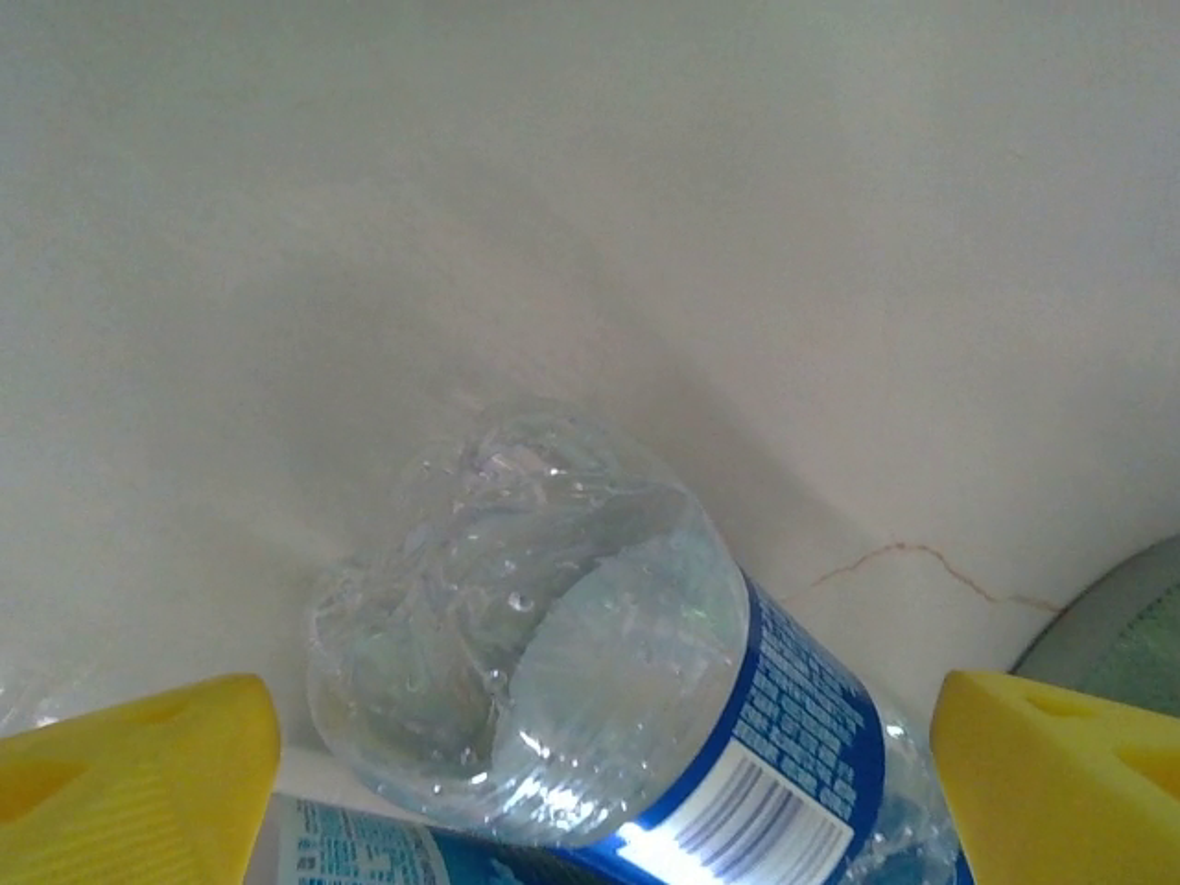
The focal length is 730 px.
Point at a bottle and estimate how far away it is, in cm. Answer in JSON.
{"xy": [555, 668], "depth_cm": 10.2}
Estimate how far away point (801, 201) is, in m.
0.15
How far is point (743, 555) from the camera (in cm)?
16.5
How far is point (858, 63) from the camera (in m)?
0.15
